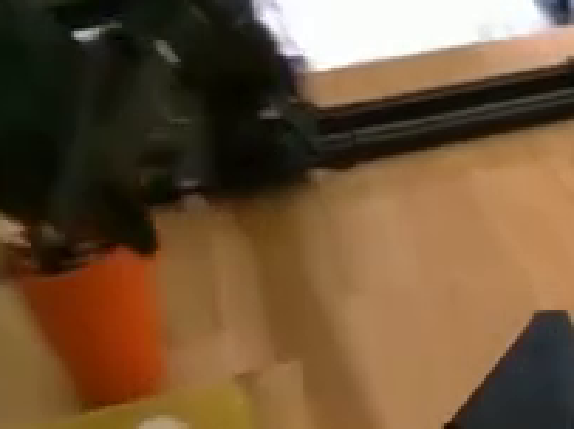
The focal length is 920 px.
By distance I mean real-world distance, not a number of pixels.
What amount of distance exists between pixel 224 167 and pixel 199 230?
0.064 metres

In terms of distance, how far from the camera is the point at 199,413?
532mm

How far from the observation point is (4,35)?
0.401m

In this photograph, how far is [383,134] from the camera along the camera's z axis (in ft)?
2.763

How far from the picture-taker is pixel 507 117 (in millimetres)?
836

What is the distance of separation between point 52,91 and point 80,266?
175mm

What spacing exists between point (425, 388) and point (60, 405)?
0.239 m

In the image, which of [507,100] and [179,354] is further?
[507,100]

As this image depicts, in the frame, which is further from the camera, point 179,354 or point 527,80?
point 527,80

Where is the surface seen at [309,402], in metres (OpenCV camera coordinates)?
(0.018, 0.122, 0.615)

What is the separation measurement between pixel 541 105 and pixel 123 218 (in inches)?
19.51

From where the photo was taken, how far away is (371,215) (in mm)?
765

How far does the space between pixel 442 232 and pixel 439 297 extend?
0.077m

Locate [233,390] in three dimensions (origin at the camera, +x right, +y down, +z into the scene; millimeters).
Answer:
(-27, 99, 537)

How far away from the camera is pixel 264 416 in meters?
0.611

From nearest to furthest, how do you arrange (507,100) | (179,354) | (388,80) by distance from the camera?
(179,354) → (507,100) → (388,80)

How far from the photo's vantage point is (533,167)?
2.569ft

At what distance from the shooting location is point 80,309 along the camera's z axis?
581 mm

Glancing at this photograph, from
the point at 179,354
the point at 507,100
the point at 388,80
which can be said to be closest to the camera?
the point at 179,354

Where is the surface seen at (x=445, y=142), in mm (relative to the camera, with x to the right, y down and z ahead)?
(147, -67, 836)

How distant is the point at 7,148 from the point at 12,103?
22 mm

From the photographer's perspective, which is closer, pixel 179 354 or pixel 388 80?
pixel 179 354

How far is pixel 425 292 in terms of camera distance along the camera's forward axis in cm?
68.0
